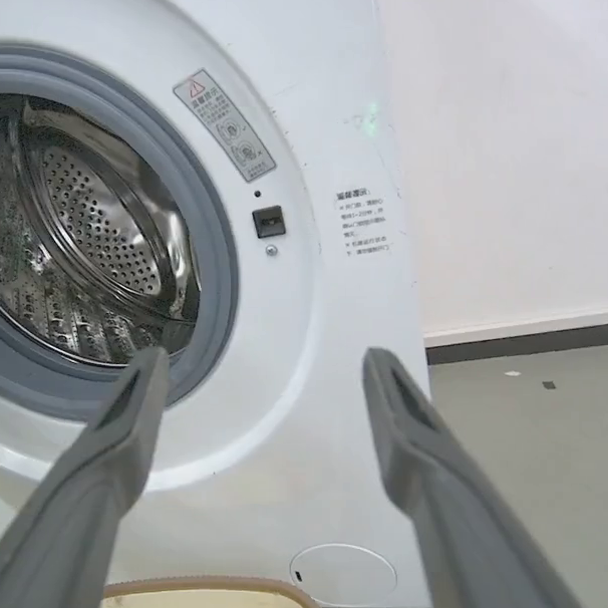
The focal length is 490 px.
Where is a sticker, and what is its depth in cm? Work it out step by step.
Pixel: (198, 89)
Opposite edges: (188, 78), (265, 173)
Size in the image = √((265 - 188)² + (173 - 78)²) = 122 px
Real size ≈ 8.1 cm
Depth = focal length · real size / size in the image = 490 · 8.1 / 122 = 32.5 cm
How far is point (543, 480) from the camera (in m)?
0.668
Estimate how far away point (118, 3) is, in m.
0.308
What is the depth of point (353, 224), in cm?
33.5
